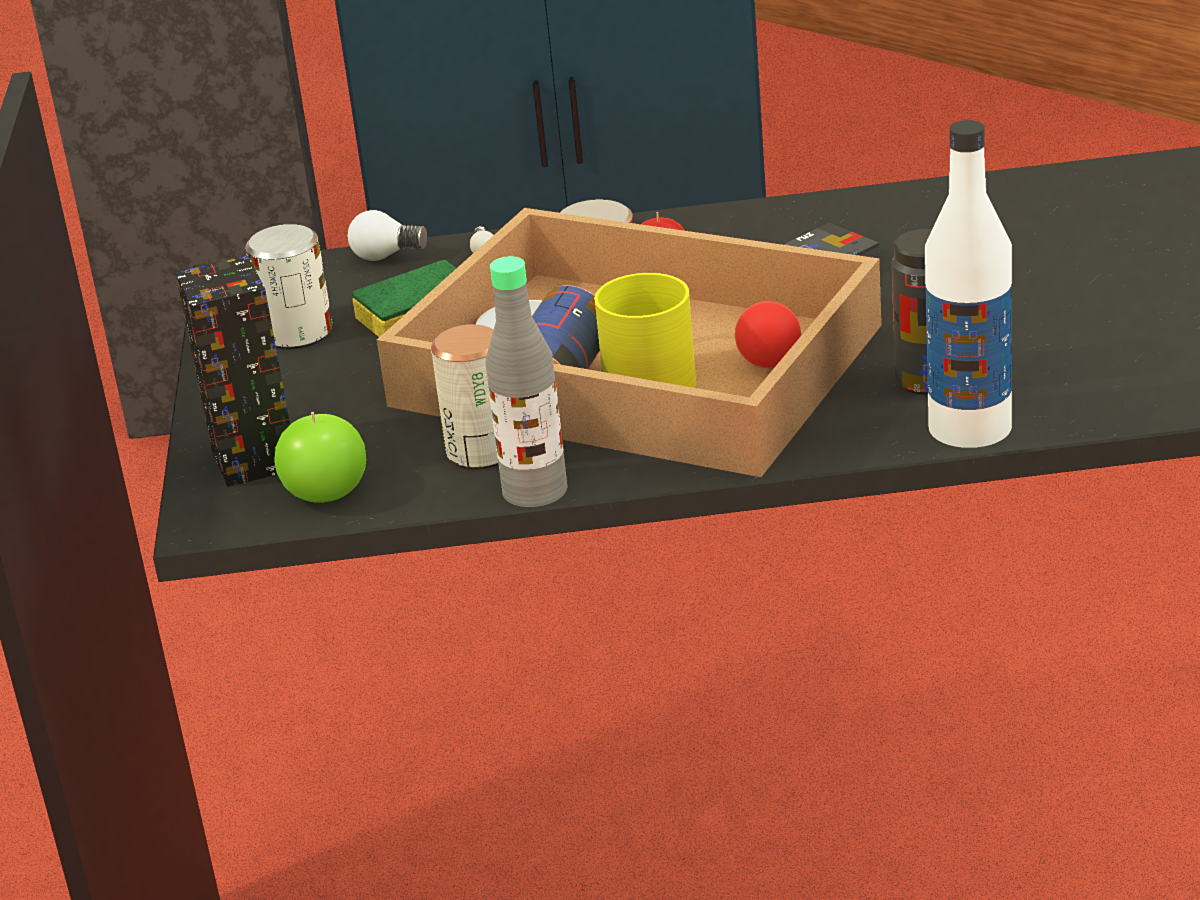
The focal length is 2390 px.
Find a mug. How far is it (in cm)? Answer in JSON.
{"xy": [646, 328], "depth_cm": 224.3}
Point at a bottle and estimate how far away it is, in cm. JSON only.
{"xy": [523, 395], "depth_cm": 210.3}
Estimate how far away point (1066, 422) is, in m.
2.205
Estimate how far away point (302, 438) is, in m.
2.161
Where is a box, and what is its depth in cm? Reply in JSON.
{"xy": [235, 366], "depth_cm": 218.3}
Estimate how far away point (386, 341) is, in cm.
230.0
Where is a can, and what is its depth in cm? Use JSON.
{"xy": [465, 395], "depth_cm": 218.2}
